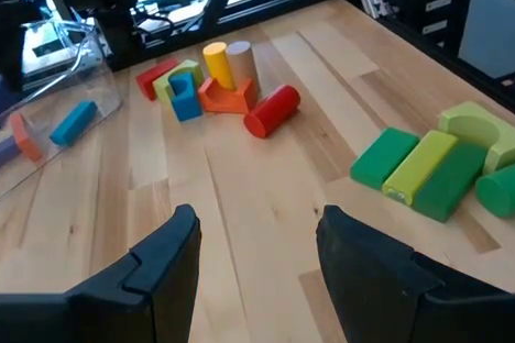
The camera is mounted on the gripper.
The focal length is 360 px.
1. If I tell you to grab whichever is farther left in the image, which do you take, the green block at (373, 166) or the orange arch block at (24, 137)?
The orange arch block
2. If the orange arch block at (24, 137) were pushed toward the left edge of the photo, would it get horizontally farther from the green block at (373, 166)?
Yes
